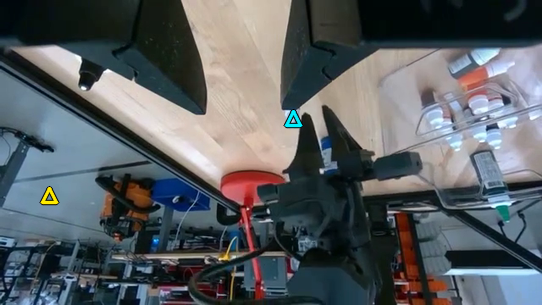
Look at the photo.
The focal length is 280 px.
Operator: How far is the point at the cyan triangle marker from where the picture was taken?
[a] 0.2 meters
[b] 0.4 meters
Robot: b
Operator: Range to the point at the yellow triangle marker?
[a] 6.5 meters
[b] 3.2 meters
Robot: b
